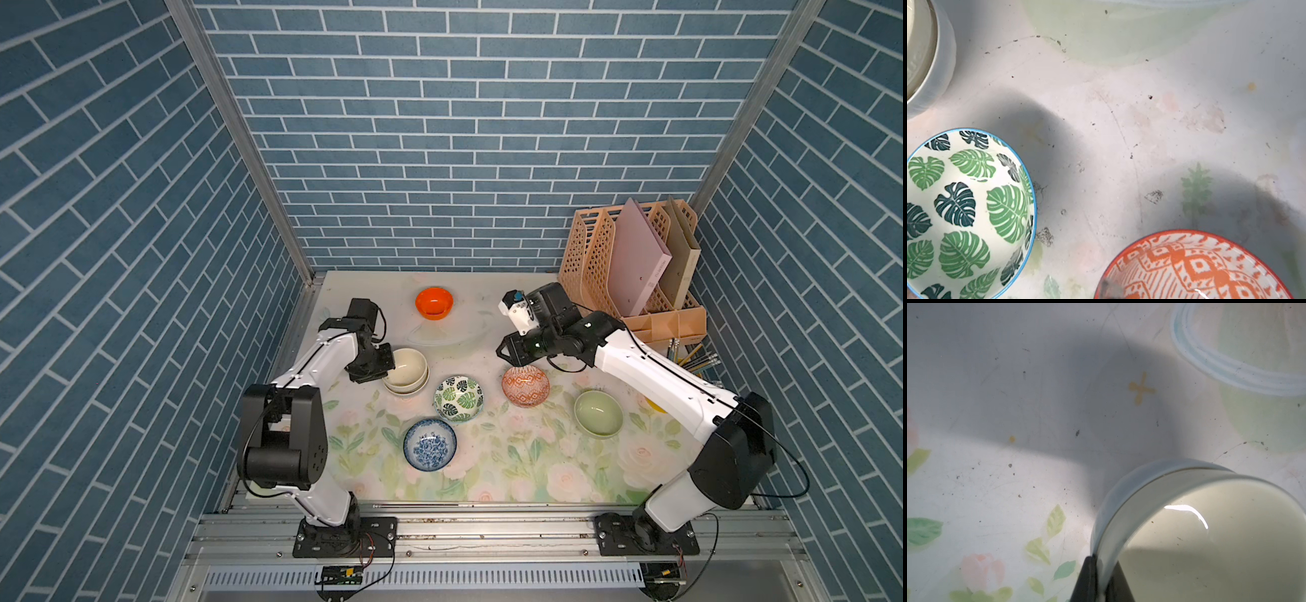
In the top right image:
The round white bowl seen at 942,67 lies at a distance from the point at 1206,214 of about 23.0 cm.
In this image, the depth of the round white bowl seen at 942,67 is roughly 25.5 cm.
The point at 1081,230 has a depth from the camera of 28.9 cm.
Of the point at 1276,158 and the point at 1261,268, the one farther from the camera is the point at 1276,158.
